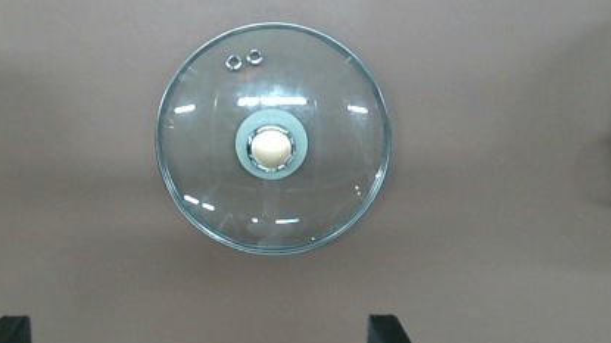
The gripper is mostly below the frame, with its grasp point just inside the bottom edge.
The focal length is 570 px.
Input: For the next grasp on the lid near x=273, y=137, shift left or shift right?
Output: right
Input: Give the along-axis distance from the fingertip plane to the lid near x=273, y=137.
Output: 39.9 centimetres
